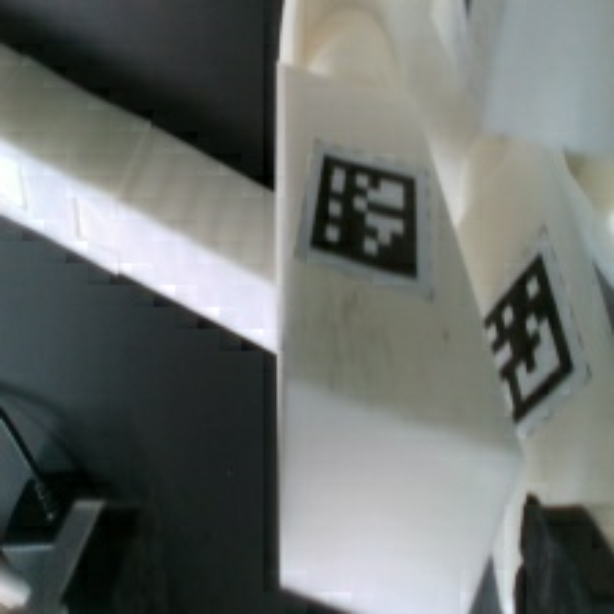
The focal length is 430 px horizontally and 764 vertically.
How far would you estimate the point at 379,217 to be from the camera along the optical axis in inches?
3.37

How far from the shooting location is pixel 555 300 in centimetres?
10.1

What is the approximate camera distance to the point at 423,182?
9.4 cm

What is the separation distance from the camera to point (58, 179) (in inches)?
6.00

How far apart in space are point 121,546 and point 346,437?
0.040m

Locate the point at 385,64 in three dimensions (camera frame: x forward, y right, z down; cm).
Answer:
(13.2, 2.2, -4.1)

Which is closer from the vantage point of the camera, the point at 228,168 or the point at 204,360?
the point at 228,168

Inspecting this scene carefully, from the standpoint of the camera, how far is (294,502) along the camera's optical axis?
77 mm

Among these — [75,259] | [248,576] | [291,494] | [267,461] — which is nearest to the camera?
[291,494]

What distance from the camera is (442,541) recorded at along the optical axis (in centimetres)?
7.4

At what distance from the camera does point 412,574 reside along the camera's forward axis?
0.079 meters

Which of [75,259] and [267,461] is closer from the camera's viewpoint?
[75,259]

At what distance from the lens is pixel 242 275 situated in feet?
0.511

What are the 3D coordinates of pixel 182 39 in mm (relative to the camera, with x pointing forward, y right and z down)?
(157, -47, -53)

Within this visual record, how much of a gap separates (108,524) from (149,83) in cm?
11.7

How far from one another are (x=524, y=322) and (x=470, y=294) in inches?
1.45

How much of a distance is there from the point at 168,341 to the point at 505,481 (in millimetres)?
189

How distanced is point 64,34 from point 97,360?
11.0 cm

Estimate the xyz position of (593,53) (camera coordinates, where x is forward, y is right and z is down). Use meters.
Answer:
(0.050, 0.032, -0.016)

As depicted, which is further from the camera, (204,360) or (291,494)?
(204,360)

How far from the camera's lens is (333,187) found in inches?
3.50

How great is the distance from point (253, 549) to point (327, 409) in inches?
9.68

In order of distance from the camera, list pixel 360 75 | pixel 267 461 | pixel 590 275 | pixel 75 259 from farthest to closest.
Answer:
pixel 267 461 → pixel 75 259 → pixel 360 75 → pixel 590 275
